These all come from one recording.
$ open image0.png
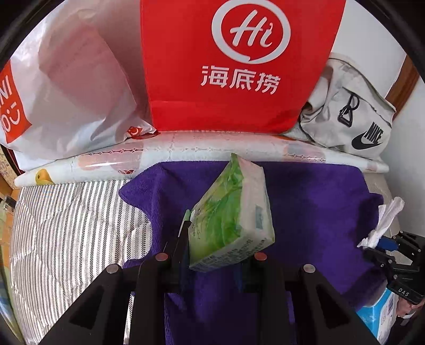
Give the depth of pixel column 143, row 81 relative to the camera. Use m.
approx. 0.169 metres
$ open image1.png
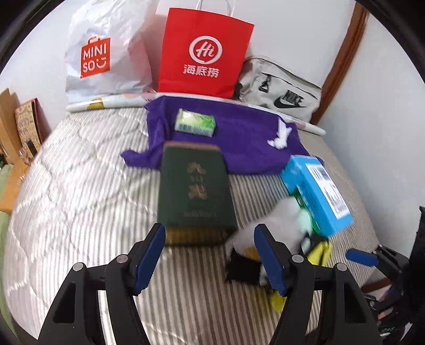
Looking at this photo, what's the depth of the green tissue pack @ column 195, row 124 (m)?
approx. 0.298 metres
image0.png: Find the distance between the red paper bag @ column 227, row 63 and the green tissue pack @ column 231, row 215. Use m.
approx. 0.161 metres
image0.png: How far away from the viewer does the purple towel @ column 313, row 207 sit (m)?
approx. 0.187 metres
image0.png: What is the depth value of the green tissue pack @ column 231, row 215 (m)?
approx. 0.067 metres
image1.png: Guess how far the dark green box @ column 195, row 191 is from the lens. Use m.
approx. 0.164 metres
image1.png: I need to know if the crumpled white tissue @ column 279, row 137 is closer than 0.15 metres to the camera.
no
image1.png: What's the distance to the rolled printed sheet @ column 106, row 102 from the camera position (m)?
approx. 0.304 metres
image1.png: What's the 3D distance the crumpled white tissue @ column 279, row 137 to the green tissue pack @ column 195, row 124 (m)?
approx. 0.210 metres
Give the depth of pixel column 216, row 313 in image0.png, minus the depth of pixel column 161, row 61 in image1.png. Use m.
-0.209 metres
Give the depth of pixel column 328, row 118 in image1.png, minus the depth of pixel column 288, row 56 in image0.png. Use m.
0.462 metres
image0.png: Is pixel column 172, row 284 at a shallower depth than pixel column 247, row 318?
yes
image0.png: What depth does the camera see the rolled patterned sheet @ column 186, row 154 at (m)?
approx. 0.162 metres
